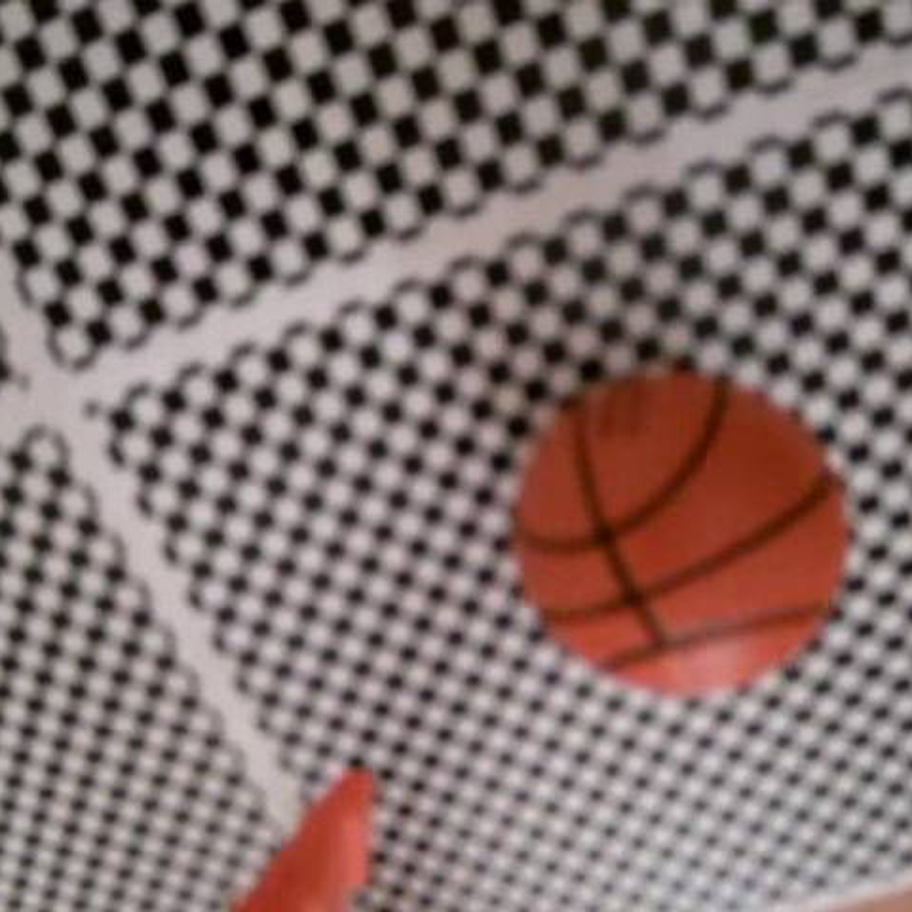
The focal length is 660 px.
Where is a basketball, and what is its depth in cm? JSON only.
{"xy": [677, 534], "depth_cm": 9.6}
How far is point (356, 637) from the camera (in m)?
0.16
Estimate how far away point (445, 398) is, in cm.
15.1
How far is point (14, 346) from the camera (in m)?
0.14
